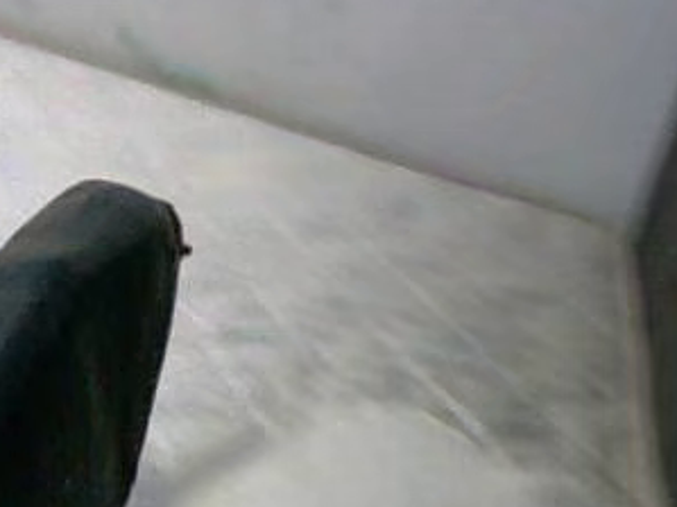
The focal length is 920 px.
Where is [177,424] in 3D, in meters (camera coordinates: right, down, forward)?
(-0.129, 0.138, 0.784)

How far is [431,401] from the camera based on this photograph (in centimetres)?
88.1

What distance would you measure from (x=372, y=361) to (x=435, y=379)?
0.211ft

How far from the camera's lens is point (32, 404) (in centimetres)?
6.8

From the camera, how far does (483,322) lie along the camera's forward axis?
102.5cm

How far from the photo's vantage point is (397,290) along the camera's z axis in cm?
105.2

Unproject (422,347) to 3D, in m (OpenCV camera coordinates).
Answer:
(0.087, 0.095, 0.959)

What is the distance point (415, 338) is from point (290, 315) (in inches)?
5.14

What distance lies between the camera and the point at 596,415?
91.8 centimetres

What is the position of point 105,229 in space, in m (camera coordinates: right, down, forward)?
(-0.021, -0.002, 0.086)

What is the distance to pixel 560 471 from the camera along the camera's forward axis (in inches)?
32.69

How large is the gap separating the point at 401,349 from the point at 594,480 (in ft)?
0.742

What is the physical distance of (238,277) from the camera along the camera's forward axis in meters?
1.005

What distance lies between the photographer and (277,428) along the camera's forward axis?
807 millimetres

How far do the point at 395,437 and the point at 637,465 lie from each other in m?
0.358

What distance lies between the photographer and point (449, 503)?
52.6 cm
